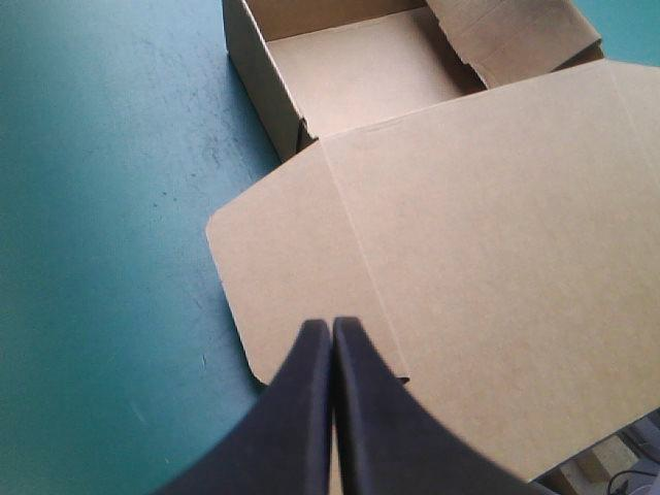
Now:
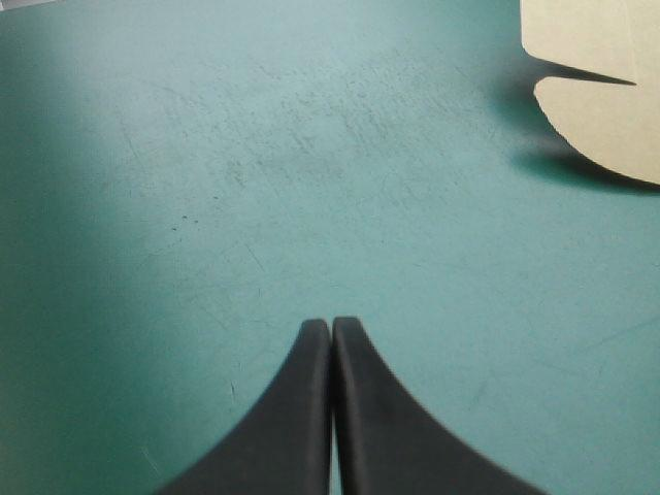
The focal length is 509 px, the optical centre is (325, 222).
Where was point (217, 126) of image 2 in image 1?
[195, 93]
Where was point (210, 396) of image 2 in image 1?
[186, 364]
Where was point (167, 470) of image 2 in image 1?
[151, 423]
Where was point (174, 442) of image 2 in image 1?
[156, 401]
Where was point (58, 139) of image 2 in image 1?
[39, 95]
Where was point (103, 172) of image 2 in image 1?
[86, 138]
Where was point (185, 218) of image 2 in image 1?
[164, 194]
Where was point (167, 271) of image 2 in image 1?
[149, 248]
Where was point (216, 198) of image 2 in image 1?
[193, 175]
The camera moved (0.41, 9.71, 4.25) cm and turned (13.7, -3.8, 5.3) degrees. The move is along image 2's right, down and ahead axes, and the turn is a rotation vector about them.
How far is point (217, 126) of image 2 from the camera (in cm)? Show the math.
Match in image 1: (195, 93)
Lens distortion: small
Without the rotation = (195, 93) rotated by (-13.7, 3.8, -5.3) degrees = (228, 229)
Disparity in y = 229 - 126 = 103 px
Pixels from centre = 229 - 222 = 7 px
Depth = (focal length · move down - pixels from centre · move ahead) / disparity = (509 · 9.71 - 7 · 4.25) / 103 = (4942.39 - 29.75) / 103 = 4912.64 / 103 = 47.7 cm
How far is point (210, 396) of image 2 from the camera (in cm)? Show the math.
Match in image 1: (186, 364)
Lens distortion: small
Without the rotation = (186, 364) rotated by (-13.7, 3.8, -5.3) degrees = (230, 516)
Disparity in y = 516 - 396 = 120 px
Pixels from centre = 516 - 222 = 294 px
Depth = (focal length · move down - pixels from centre · move ahead) / disparity = (509 · 9.71 - 294 · 4.25) / 120 = (4942.39 - 1249.5) / 120 = 3692.89 / 120 = 30.8 cm
